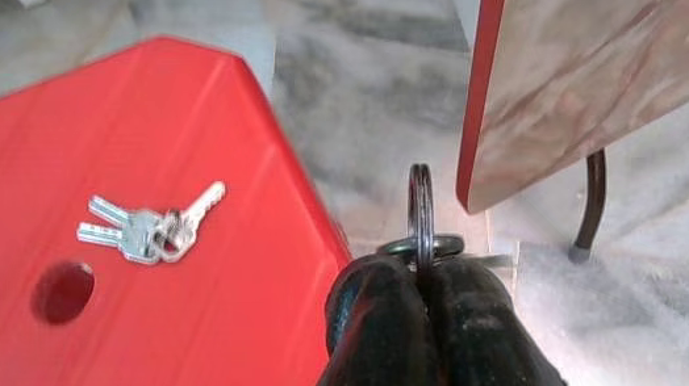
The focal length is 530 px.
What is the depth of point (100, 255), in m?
0.268
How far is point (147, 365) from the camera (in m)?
0.248
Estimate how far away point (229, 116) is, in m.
0.299
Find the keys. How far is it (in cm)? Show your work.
Location: (151, 226)
Edges: (77, 235), (200, 221)
Apparent size = √((200 - 77)² + (235 - 221)²) = 124 px
Real size ≈ 6.4 cm
Distance = focal length × real size / apparent size = 530 × 6.4 / 124 = 27.4 cm
